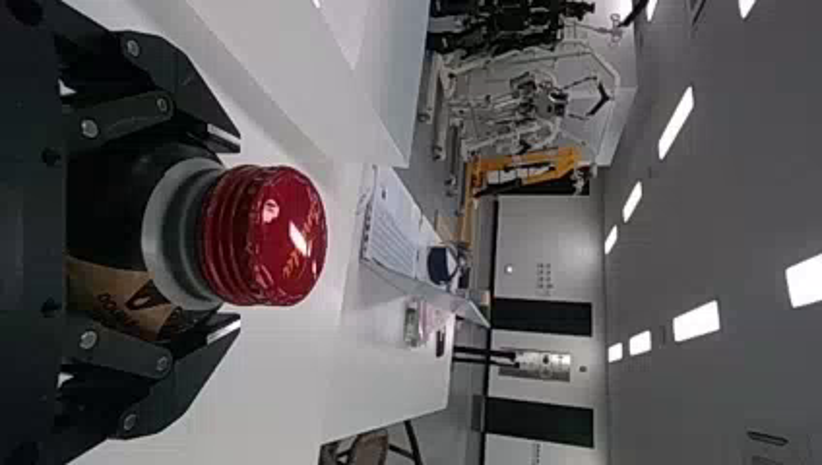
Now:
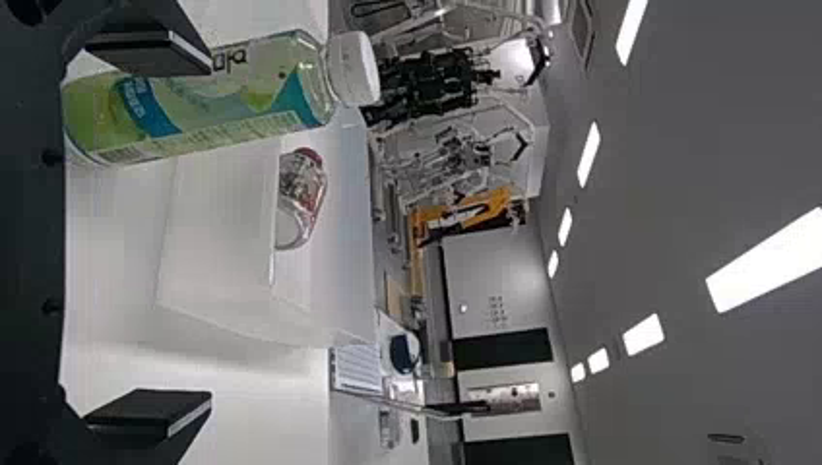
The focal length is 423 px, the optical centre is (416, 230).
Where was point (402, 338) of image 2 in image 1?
[442, 250]
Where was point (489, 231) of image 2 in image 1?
[549, 196]
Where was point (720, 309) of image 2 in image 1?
[795, 302]
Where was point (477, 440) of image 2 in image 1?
[500, 397]
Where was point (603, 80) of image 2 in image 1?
[712, 38]
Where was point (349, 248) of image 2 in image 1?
[397, 68]
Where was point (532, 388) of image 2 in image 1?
[564, 359]
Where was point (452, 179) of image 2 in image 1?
[521, 130]
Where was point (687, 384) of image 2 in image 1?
[735, 378]
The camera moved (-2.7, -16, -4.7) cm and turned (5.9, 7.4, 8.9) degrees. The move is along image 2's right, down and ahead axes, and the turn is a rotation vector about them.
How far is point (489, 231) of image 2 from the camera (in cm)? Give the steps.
Same point in image 1: (549, 196)
Lens distortion: small
Without the rotation = (549, 196) rotated by (-5.9, -7.4, -8.9) degrees = (487, 225)
Disparity in y = 225 − 231 = -6 px, too small to triangulate
Depth by eye ≈ 838.9 cm
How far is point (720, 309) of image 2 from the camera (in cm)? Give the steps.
Same point in image 1: (795, 302)
Lens distortion: small
Without the rotation = (795, 302) rotated by (-5.9, -7.4, -8.9) degrees = (720, 287)
Disparity in y = 287 − 309 = -22 px
Pixels from centre = 287 − 230 = 57 px
Depth = (focal length × move down − pixels from centre × move ahead) / disparity = (423 × (-16) − 57 × (-4.7)) / (-22) = (-6768 − (-267.9)) / (-22) = -6500.1 / (-22) = 295.5 cm
